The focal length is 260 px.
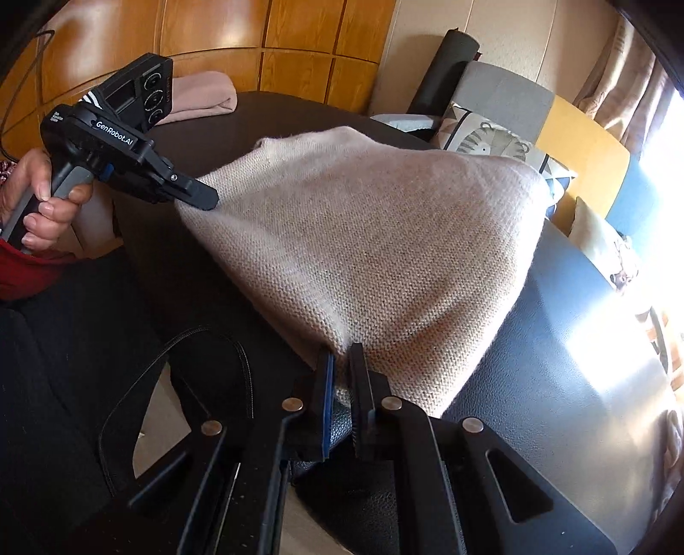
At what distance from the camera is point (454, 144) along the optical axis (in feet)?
2.42

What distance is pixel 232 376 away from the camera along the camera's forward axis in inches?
5.11

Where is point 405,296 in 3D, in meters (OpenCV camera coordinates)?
(0.033, 0.005, 0.125)

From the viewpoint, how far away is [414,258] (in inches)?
5.34

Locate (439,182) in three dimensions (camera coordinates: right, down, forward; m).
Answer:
(0.072, -0.073, 0.164)

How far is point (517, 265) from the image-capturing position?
12.7 centimetres

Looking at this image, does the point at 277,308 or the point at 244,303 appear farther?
the point at 244,303

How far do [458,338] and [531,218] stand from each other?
0.13 metres

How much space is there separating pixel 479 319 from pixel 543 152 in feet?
2.99

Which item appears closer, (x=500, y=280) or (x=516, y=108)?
(x=500, y=280)

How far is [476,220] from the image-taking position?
0.14 metres

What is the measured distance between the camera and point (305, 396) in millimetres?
78

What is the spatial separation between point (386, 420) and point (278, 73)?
1.14 meters

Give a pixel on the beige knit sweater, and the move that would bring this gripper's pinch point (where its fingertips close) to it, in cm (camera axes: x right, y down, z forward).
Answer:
[376, 239], offset (2.1, -6.3, 1.6)

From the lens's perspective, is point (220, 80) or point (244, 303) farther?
point (220, 80)

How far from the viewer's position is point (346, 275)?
0.439 feet

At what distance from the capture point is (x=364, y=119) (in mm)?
507

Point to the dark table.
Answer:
[577, 342]

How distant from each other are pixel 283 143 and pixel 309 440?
0.713 feet
